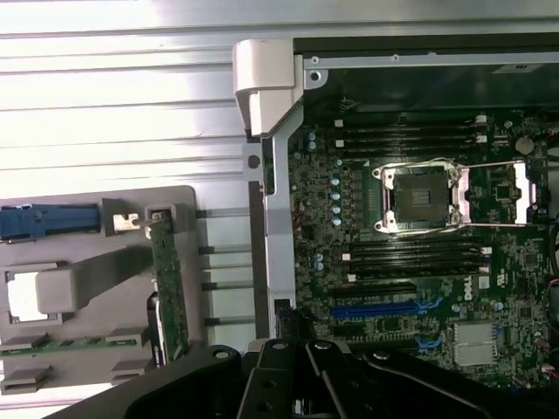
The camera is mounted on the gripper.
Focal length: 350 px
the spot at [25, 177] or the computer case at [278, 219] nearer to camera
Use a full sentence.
In this photo, of the spot at [25, 177] and the computer case at [278, 219], the one closer to the camera is the computer case at [278, 219].

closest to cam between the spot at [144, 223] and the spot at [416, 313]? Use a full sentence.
From the camera's viewpoint, the closer of the spot at [144, 223] and the spot at [416, 313] is the spot at [144, 223].

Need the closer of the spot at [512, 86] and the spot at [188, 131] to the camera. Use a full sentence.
Between the spot at [512, 86] and the spot at [188, 131], the one closer to the camera is the spot at [512, 86].

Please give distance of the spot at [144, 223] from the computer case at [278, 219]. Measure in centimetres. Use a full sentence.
The real-world distance between the spot at [144, 223] and the computer case at [278, 219] is approximately 11.4 cm.

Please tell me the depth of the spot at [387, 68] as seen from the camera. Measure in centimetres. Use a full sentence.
The photo places the spot at [387, 68] at a depth of 21.2 cm.

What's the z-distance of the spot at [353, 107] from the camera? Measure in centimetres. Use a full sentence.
The depth at the spot at [353, 107] is 32.9 cm.

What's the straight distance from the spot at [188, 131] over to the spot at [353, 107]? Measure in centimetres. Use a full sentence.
A straight line from the spot at [188, 131] to the spot at [353, 107] would be 17.6 cm long.

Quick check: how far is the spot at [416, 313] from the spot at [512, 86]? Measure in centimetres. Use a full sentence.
The estimated distance from the spot at [512, 86] to the spot at [416, 313] is 23.4 cm.

